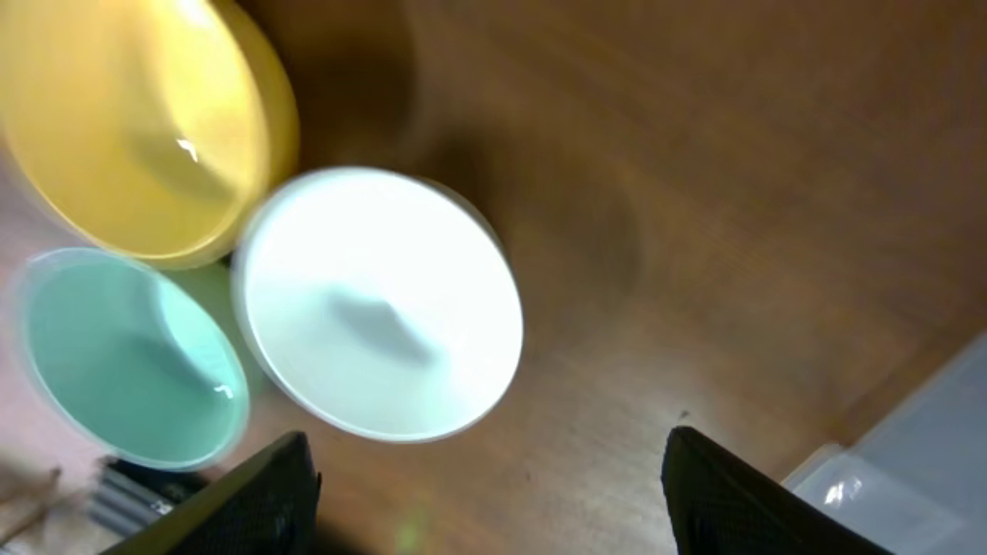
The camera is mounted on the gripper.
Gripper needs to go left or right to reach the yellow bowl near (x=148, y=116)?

left

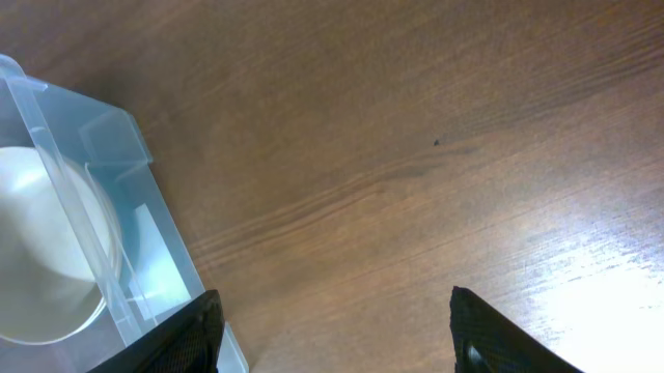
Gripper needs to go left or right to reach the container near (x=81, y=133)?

left

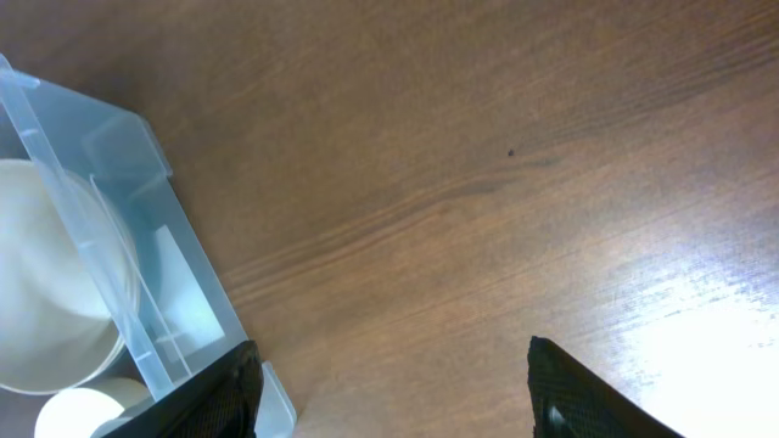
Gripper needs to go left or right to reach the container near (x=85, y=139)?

left

